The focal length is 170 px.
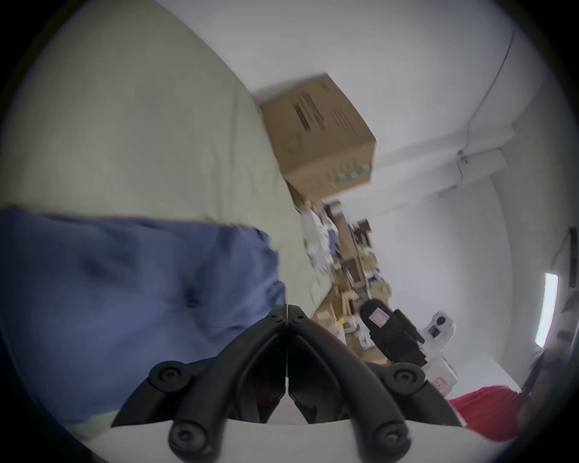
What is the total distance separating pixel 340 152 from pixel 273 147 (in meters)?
0.359

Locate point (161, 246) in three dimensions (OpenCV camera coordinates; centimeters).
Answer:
(-14.9, 1.6, 16.2)

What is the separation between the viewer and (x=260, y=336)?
71 millimetres

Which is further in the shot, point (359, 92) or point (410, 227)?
point (410, 227)

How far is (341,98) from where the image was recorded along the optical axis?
0.751 m

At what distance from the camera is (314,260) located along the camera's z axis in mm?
790

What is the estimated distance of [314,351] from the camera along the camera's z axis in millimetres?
63

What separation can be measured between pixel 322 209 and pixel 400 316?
1.403m

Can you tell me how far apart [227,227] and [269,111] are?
97.0 cm

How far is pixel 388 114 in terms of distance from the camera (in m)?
1.164

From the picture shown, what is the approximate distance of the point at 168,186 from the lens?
7.76 inches

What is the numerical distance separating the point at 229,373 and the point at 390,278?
138.36 inches

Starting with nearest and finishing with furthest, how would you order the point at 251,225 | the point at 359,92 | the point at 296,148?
1. the point at 251,225
2. the point at 296,148
3. the point at 359,92

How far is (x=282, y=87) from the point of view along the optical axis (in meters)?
0.829

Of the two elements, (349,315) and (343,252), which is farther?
(343,252)

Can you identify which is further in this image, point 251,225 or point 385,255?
point 385,255

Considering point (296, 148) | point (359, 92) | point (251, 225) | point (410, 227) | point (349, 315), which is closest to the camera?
point (251, 225)

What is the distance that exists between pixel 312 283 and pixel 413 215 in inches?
127.50

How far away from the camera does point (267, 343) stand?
0.227ft

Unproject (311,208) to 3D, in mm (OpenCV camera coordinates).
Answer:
(155, -172, 1220)

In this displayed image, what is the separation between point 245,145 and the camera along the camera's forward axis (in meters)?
0.505

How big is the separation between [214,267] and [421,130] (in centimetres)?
239.8

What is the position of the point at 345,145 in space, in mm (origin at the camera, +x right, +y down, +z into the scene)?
(265, -416, 723)
